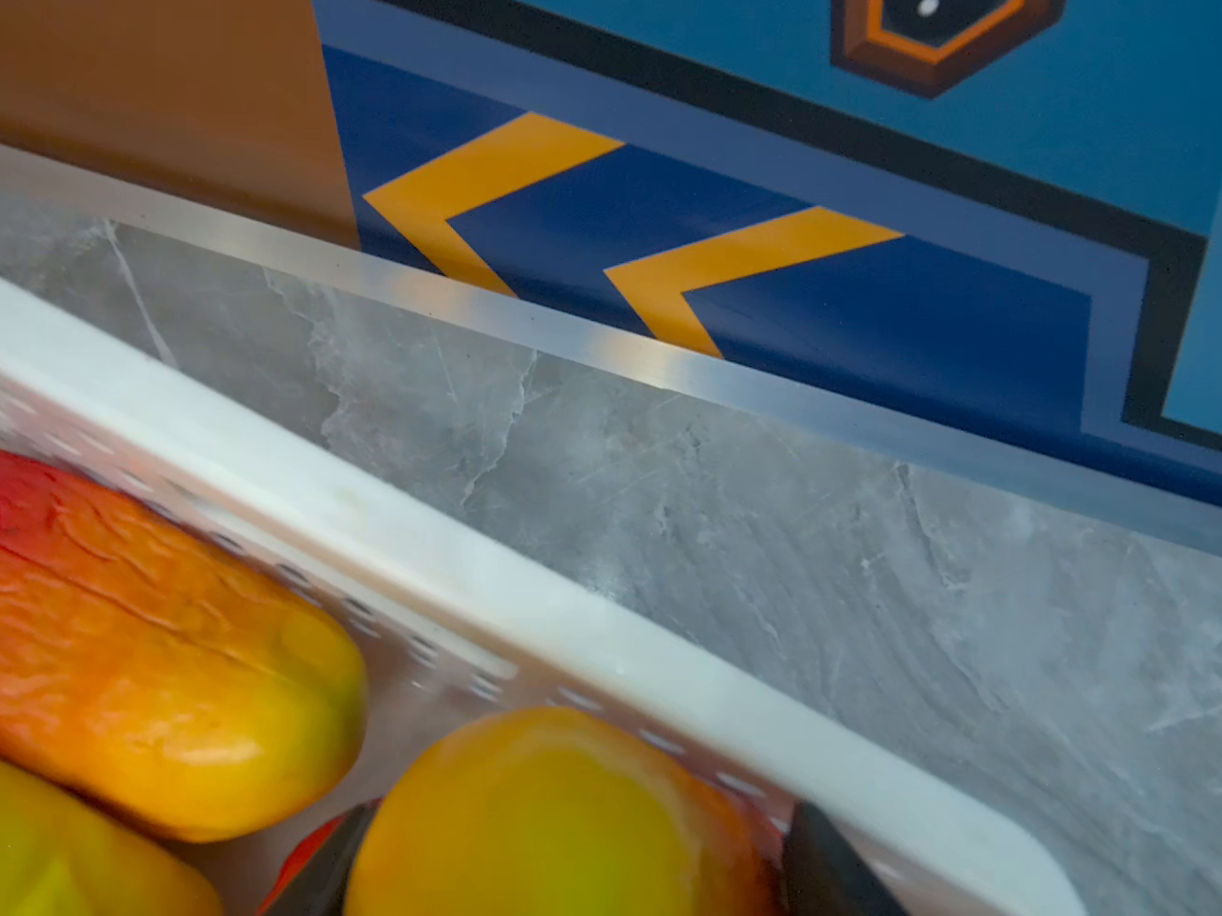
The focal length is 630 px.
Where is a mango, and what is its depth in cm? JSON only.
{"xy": [564, 900], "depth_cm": 6.4}
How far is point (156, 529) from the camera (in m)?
0.120
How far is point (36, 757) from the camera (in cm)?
10.4
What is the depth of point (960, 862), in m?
0.093
